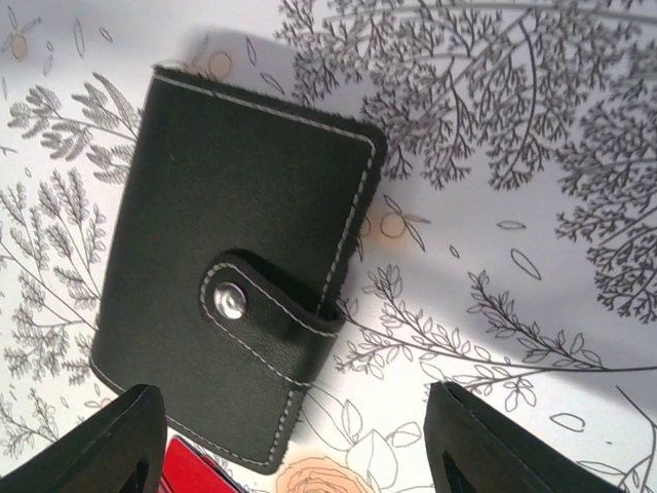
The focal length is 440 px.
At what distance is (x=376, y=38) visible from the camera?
11.4cm

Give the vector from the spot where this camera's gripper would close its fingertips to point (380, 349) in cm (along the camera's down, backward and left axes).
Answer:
(-0.6, -2.9, -2.0)

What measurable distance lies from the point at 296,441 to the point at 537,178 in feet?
0.34

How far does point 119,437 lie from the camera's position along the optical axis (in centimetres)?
6.8

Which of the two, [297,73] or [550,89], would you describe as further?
[297,73]

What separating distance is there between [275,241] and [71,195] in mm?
100

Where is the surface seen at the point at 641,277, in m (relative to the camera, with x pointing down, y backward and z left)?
(0.007, -0.100, -0.067)

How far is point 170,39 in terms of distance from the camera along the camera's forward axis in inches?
5.40

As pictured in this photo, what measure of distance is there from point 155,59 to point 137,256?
0.07 m

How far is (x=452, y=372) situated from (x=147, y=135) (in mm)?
110

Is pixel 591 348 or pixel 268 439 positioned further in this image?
pixel 268 439

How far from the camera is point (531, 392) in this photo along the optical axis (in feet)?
0.36

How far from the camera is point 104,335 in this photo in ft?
0.47

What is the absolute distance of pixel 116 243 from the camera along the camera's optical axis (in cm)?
14.0

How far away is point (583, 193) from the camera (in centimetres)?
10.2

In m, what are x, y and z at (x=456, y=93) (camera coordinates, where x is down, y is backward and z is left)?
(-0.037, -0.109, -0.030)

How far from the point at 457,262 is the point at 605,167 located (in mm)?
37

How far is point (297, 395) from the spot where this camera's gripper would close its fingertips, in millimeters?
28

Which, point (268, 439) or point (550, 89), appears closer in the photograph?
point (550, 89)

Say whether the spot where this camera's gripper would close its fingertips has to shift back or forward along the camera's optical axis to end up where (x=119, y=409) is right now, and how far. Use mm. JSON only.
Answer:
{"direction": "back", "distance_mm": 20}

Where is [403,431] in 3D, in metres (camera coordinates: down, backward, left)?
(0.052, -0.125, -0.021)

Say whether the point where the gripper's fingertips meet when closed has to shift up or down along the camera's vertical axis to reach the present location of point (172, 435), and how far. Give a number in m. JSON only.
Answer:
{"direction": "down", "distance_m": 0.036}

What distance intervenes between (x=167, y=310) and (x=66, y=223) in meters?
0.07

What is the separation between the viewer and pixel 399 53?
11.2cm

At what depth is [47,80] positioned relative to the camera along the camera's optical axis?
160 millimetres
